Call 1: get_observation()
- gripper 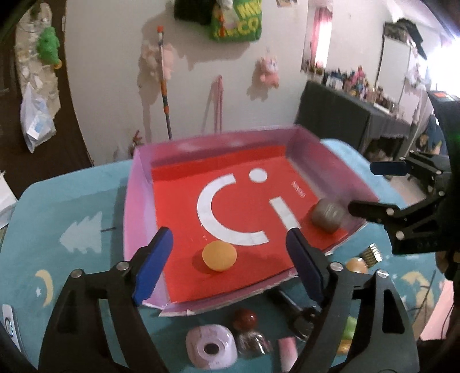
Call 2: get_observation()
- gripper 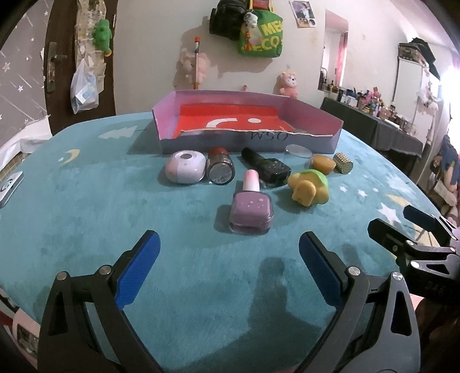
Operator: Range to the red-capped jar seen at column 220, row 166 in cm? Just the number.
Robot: 18.3
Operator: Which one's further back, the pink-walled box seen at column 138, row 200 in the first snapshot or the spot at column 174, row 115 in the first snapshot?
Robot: spot at column 174, row 115 in the first snapshot
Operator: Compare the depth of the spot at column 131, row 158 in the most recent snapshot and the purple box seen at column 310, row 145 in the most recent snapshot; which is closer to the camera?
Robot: spot at column 131, row 158 in the most recent snapshot
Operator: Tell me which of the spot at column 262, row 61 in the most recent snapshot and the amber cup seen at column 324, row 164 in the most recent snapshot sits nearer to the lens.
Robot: amber cup seen at column 324, row 164 in the most recent snapshot
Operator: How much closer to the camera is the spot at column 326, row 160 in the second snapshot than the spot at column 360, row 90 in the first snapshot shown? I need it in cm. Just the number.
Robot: 90.7
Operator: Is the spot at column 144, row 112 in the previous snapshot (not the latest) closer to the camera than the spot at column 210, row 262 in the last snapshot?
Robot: no
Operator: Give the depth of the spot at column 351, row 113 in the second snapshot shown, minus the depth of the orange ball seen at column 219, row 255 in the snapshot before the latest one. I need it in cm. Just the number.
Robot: 85.8
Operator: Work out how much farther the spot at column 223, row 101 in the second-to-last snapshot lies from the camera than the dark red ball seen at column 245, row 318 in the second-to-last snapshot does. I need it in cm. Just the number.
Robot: 105.3
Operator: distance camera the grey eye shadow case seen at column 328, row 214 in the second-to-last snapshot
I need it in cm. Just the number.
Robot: 22.4
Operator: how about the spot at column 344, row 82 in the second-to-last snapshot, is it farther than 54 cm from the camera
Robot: yes
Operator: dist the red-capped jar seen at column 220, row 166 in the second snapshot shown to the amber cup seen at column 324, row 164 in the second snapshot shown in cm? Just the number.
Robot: 14.8
